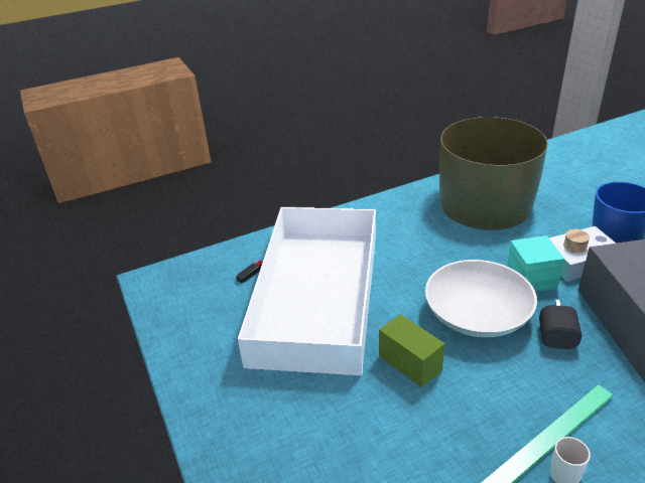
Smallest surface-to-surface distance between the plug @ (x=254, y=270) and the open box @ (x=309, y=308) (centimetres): 1.5 cm
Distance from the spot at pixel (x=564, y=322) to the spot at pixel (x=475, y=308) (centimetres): 11.7 cm
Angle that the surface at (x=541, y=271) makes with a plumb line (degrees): 0 deg
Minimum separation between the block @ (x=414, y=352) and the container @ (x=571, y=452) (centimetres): 15.8 cm
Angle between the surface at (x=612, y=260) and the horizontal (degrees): 0 deg
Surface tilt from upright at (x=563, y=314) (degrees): 90 deg
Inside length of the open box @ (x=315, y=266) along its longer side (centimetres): 27.9 cm
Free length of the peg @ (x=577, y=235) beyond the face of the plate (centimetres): 1.9 cm
